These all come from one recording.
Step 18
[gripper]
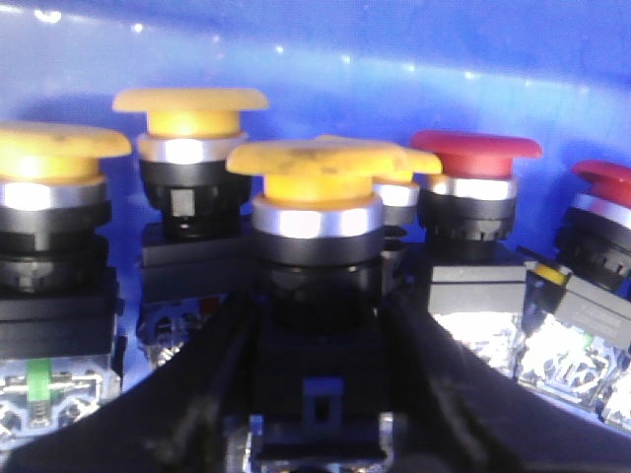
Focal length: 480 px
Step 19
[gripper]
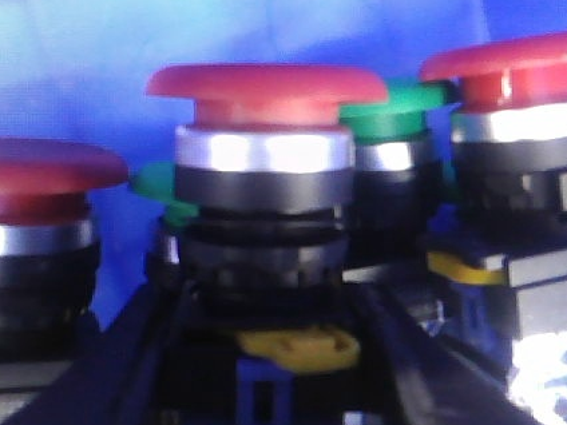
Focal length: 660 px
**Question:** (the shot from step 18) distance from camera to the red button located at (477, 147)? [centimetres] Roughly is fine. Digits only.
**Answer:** 13

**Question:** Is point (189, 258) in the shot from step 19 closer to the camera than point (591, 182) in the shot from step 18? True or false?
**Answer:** true

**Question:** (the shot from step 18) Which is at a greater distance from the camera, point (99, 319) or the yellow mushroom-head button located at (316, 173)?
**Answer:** point (99, 319)

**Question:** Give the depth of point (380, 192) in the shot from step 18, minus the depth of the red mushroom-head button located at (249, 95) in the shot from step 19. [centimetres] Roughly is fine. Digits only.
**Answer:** 4

